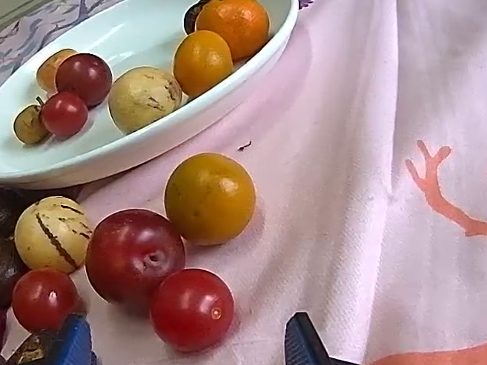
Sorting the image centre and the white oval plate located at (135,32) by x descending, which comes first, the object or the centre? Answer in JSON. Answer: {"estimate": "the centre"}
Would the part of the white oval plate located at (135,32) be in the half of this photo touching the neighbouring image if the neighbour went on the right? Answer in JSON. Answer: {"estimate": "no"}
